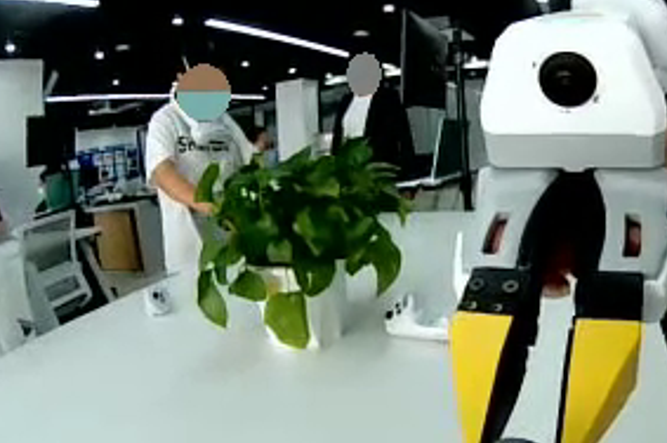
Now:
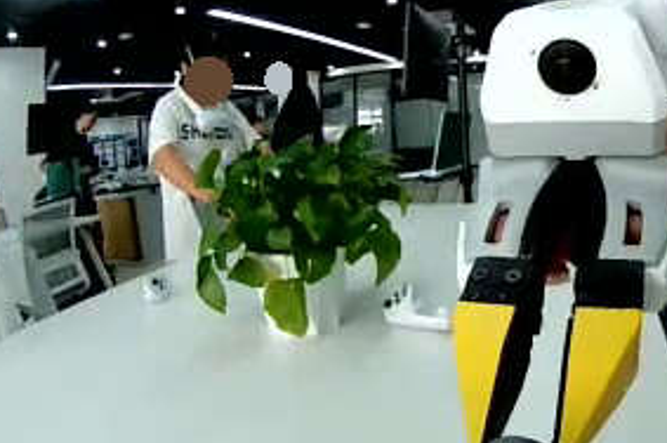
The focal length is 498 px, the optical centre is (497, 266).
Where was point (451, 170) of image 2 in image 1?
[450, 178]
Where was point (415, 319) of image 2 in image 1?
[416, 329]
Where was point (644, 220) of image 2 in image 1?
[643, 232]
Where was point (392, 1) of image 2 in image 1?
[388, 8]
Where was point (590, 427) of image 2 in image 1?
[591, 437]
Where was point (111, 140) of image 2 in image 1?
[110, 151]
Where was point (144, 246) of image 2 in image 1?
[145, 257]
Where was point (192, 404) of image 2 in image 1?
[194, 417]
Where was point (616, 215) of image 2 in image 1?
[615, 227]
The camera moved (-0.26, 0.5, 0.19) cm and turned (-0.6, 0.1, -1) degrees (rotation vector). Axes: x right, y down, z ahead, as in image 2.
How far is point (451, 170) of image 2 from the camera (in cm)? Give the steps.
In image 1: (450, 178)
Lens distortion: small
Corrected for the turn = (450, 178) rotated by (0.6, -0.1, 1) degrees = (451, 172)
Parallax in y = 172 - 170 = 2 px, too small to triangulate
Estimated depth ~ 199.8 cm
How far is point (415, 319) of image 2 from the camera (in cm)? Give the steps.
In image 1: (416, 329)
Lens distortion: small
Corrected for the turn = (416, 329) rotated by (0.6, -0.1, 1) degrees = (414, 322)
Parallax in y = 322 - 319 = 3 px, too small to triangulate
Estimated depth ~ 72.1 cm
